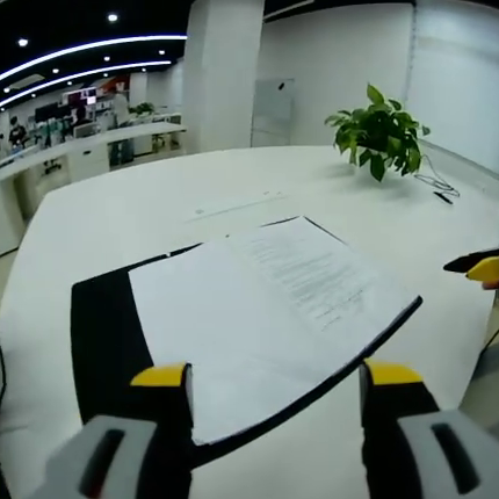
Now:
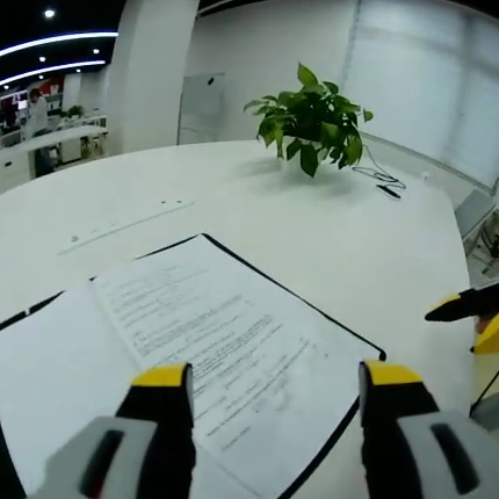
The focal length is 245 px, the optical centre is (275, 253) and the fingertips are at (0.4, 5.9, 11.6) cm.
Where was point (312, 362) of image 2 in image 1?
[377, 292]
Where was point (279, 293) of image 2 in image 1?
[355, 254]
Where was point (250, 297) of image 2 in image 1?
[338, 254]
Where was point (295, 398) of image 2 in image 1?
[366, 307]
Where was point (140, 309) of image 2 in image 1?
[268, 254]
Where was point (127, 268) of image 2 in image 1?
[253, 232]
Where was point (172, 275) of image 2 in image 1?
[286, 238]
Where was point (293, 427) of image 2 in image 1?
[364, 321]
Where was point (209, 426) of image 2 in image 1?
[315, 314]
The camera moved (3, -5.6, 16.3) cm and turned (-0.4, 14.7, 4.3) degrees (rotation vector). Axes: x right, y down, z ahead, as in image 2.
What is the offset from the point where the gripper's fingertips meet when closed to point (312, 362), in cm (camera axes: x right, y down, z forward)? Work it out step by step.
In image 1: (377, 292)
Lens distortion: too large to triangulate
Estimated depth ~ 21.6 cm
Right of the camera ~ 3.6 cm
Down from the camera ~ 10.5 cm
Offset = (right, down, depth) - fingertips = (3.6, 10.5, 21.6) - (0.4, 5.9, 11.6) = (3.2, 4.6, 10.0) cm
If I closed now, would that point be between the fingertips? no
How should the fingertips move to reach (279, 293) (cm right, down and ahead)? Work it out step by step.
In image 1: (355, 254)
Lens distortion: small
Without the rotation = (355, 254) rotated by (0.4, -14.7, -4.3) degrees = (289, 249)
Disparity in y = 249 - 293 = -44 px
Pixels from centre = 249 - 253 = -4 px
Depth = (focal length * move down - pixels from centre * move ahead) / disparity = (245 * (-5.6) - (-4) * 16.3) / (-44) = (-1372 - (-65.2)) / (-44) = -1306.8 / (-44) = 29.7 cm
Right of the camera = (x - centre x) * depth / focal length = (279 - 275) * 29.7 / 245 = 0.5 cm
Down from the camera = (y - centre y) * depth / focal length = (293 - 253) * 29.7 / 245 = 4.8 cm
Offset = (right, down, depth) - fingertips = (0.5, 4.8, 29.7) - (0.4, 5.9, 11.6) = (0.1, -1.1, 18.1) cm
If I closed now, would that point be between the fingertips? no
